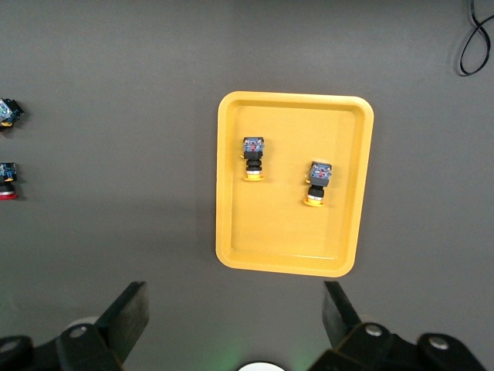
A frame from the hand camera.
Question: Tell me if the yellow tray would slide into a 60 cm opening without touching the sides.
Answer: yes

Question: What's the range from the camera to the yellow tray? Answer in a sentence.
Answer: In this image, the depth of the yellow tray is roughly 58.9 cm.

